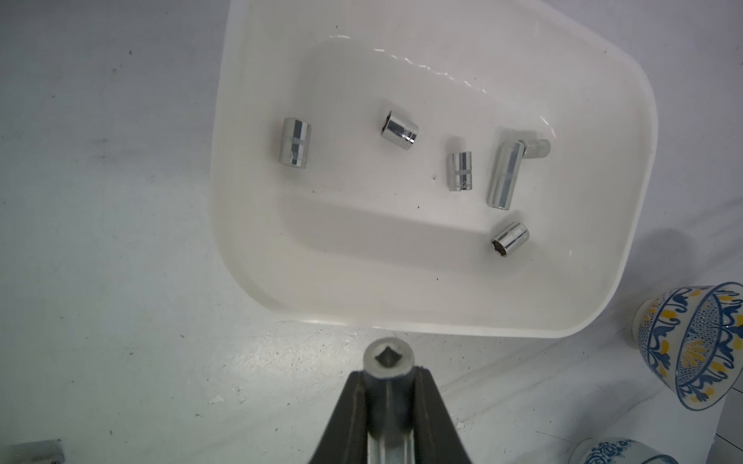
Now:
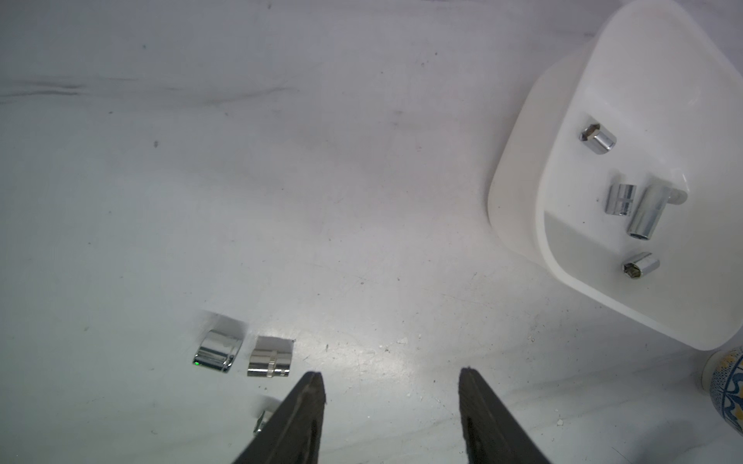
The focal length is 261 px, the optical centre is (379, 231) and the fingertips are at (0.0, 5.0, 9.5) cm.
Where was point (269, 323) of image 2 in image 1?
[17, 429]
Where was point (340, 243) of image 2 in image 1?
[79, 317]
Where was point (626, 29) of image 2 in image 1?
out of view
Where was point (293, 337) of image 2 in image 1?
[57, 436]
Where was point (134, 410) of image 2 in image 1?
out of view
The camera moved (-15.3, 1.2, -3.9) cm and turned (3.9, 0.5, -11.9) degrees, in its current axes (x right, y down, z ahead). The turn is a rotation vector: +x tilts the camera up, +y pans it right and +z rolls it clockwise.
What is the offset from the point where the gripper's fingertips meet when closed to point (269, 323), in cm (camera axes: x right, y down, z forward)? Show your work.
Same point in image 1: (17, 429)
Lens distortion: small
Corrected for the turn = (17, 429) rotated by (-3.9, -0.5, 11.9) degrees = (-44, 375)
Parallax in x = -44 - 269 = -313 px
Pixels from centre = -44 - 379 = -423 px
Depth = (focal length * move right - pixels from centre * move ahead) / parallax = (261 * (-15.3) - (-423) * (-3.9)) / (-313) = (-3993.3 - 1649.7) / (-313) = -5643 / (-313) = 18.0 cm
Right of the camera ~ -7.6 cm
Down from the camera ~ 5.9 cm
Offset = (right, down, depth) - fingertips = (-7.6, 5.9, 18.0) - (0.0, 5.0, 9.5) = (-7.6, 0.9, 8.5) cm
Between the fingers? no
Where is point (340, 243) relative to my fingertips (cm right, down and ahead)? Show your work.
Same point in image 1: (79, 317)
Lens distortion: small
Corrected for the turn = (79, 317) rotated by (-3.9, -0.5, 11.9) degrees = (55, 272)
Parallax in x = 55 - 340 = -285 px
Pixels from centre = 55 - 379 = -324 px
Depth = (focal length * move right - pixels from centre * move ahead) / parallax = (261 * (-15.3) - (-324) * (-3.9)) / (-285) = (-3993.3 - 1263.6) / (-285) = -5256.9 / (-285) = 18.4 cm
Right of the camera = (x - centre x) * depth / focal length = (340 - 379) * 18.4 / 261 = -2.7 cm
Down from the camera = (y - centre y) * depth / focal length = (243 - 231) * 18.4 / 261 = 0.8 cm
Offset = (right, down, depth) - fingertips = (-2.7, 0.8, 18.4) - (0.0, 5.0, 9.5) = (-2.7, -4.2, 8.9) cm
Between the fingers? no
